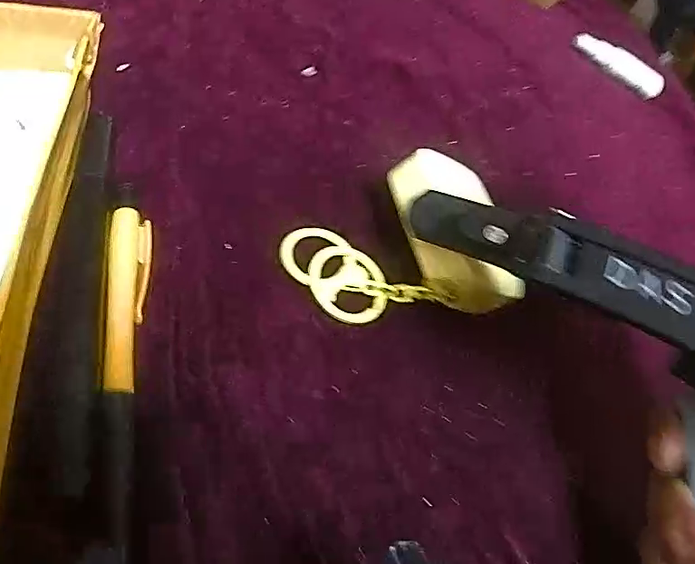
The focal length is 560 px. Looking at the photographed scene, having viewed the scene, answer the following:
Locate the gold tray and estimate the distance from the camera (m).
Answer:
[6,346], 0.112 m

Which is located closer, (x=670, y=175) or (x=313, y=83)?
(x=313, y=83)

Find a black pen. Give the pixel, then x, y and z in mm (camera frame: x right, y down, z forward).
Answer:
(80, 322), at (-77, 10, 148)

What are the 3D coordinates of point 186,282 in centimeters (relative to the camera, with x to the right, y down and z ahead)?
(-5.3, -0.1, 17.9)

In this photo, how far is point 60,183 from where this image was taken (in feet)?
0.524

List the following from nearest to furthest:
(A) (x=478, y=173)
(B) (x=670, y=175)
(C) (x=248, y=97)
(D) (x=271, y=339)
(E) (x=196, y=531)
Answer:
(E) (x=196, y=531) → (D) (x=271, y=339) → (C) (x=248, y=97) → (A) (x=478, y=173) → (B) (x=670, y=175)

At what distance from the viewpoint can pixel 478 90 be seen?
33.9 centimetres

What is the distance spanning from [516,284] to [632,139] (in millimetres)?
309

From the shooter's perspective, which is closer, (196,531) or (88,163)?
(196,531)

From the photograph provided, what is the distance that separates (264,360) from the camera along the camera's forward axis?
17.4 centimetres

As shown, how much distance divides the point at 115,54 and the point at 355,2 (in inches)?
7.22

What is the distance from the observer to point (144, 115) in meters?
0.220

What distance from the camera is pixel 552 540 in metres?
0.179

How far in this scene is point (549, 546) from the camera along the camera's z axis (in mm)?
178

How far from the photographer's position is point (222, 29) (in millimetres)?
279

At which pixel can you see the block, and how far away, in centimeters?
(438,186), 20.3 centimeters

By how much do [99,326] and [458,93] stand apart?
25.8cm

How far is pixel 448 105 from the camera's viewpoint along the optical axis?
31.1cm

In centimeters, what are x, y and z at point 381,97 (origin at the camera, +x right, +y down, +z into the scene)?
(2.1, -10.0, 28.9)

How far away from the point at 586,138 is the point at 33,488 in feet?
1.287

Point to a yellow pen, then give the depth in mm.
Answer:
(123, 299), 159 mm
